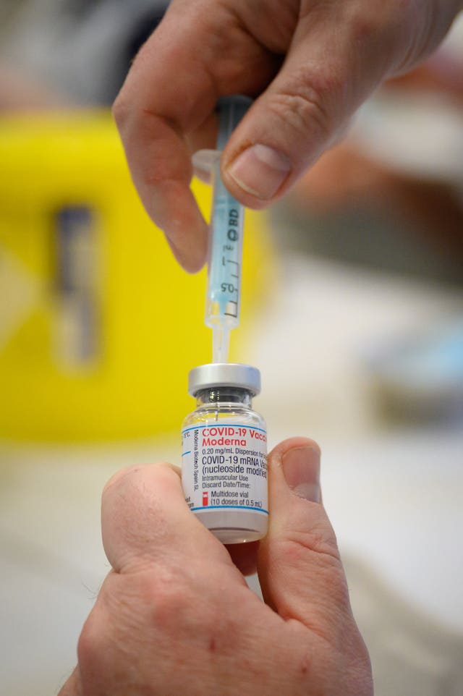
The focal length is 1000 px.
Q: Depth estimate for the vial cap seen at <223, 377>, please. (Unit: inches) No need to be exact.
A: 11 in
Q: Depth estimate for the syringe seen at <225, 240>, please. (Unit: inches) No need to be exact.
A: 12 in
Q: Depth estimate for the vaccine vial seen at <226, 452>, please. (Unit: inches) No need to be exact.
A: 10 in
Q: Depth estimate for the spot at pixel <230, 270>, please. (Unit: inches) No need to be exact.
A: 12 in
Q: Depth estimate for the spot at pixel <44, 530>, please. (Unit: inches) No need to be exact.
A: 15 in
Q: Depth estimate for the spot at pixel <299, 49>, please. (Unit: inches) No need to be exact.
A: 12 in
